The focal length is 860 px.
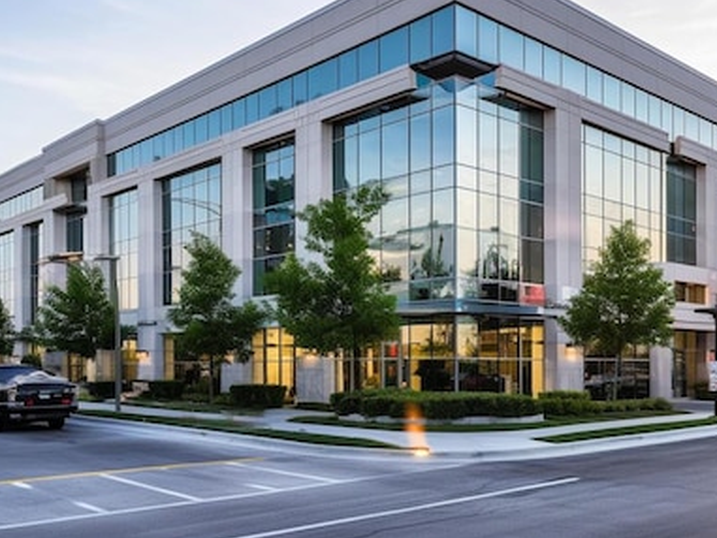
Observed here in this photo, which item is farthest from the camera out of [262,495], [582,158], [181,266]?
[181,266]

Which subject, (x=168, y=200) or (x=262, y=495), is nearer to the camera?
(x=262, y=495)

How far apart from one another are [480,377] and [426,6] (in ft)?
44.8

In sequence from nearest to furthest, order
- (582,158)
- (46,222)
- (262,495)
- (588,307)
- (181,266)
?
(262,495) < (588,307) < (582,158) < (181,266) < (46,222)

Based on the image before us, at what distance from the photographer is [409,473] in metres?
15.7

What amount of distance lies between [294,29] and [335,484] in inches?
1086

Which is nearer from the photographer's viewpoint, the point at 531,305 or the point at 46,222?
the point at 531,305

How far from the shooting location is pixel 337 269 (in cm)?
2608

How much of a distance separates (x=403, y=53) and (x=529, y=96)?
5.11 m

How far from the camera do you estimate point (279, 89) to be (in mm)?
39284

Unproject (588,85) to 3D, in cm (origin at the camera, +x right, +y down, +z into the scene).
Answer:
(984, -787, 3599)

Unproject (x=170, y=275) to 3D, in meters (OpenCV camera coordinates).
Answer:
(-10.22, 0.33, 48.15)

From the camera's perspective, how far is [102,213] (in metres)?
54.0

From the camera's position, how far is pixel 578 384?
3349cm

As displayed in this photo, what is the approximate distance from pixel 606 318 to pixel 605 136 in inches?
439

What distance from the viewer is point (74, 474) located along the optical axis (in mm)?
16012

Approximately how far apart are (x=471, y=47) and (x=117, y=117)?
29.7 metres

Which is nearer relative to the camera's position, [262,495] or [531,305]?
[262,495]

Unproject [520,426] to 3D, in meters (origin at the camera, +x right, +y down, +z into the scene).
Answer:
(4.39, 4.26, 23.26)

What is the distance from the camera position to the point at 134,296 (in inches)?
2002

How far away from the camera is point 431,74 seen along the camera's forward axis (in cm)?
3123

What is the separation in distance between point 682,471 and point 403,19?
71.3 ft

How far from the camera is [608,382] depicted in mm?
35820
